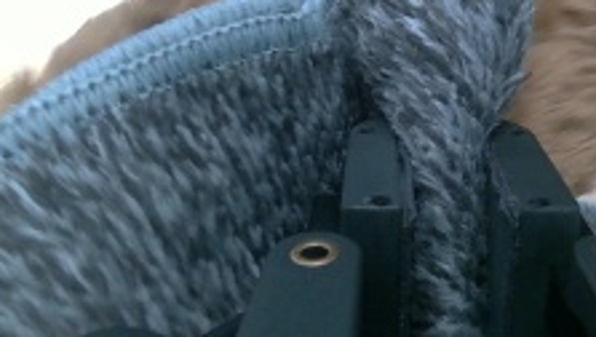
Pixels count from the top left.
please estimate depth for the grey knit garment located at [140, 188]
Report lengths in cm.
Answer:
10.9 cm
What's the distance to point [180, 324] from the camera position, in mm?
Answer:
109 mm
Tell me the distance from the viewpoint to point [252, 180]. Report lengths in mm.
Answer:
114 mm
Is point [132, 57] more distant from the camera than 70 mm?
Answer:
Yes
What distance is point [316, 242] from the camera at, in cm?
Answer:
8.0 cm
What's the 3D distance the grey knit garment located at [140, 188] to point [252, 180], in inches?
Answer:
0.8 in
